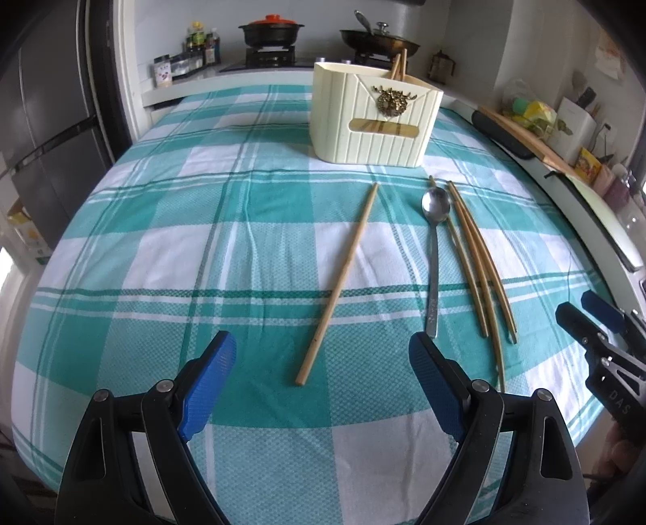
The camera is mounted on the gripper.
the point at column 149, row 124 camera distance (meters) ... 0.571
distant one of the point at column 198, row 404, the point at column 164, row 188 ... point at column 164, row 188
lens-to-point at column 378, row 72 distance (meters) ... 0.300
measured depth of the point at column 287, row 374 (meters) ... 0.147
